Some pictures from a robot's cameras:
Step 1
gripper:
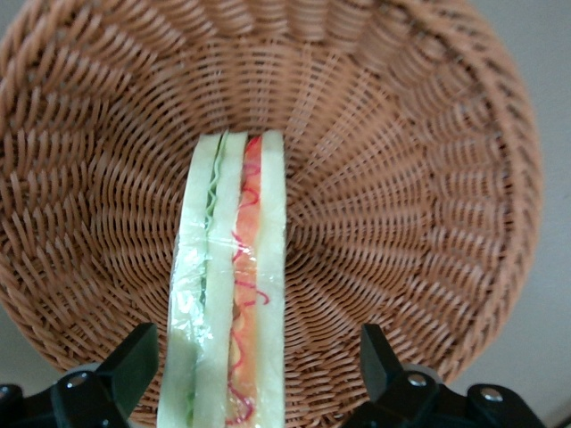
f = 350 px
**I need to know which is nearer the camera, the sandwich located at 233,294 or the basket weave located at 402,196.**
the sandwich

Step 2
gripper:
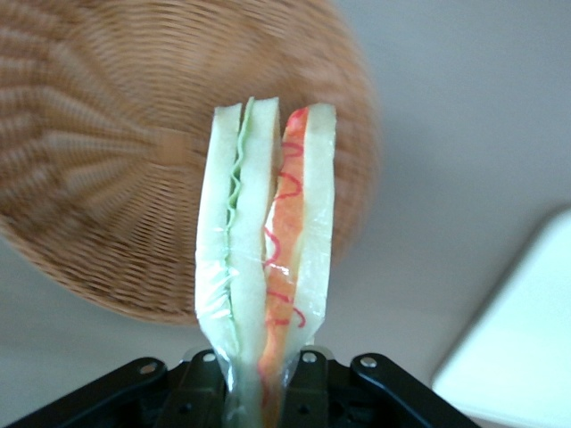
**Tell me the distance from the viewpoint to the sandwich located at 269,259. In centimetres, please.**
11 centimetres

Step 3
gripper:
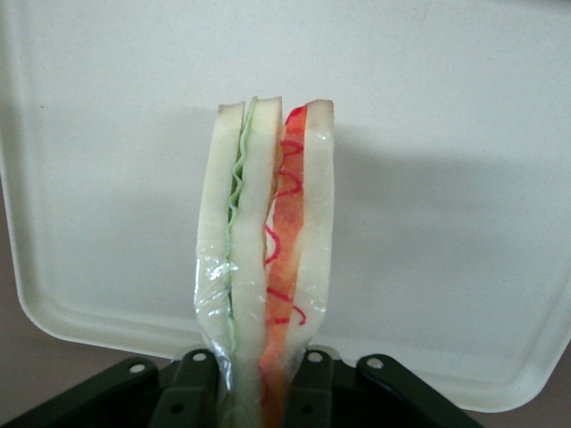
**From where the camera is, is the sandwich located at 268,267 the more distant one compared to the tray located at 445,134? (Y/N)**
N

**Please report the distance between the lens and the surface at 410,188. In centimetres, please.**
21 centimetres

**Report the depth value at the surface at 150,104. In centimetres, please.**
20 centimetres

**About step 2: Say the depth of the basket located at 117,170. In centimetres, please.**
29 centimetres

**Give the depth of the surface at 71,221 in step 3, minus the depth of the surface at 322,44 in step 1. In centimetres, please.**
5 centimetres

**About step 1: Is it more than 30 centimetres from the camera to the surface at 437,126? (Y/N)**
N

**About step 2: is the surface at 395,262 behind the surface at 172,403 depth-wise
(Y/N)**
Y

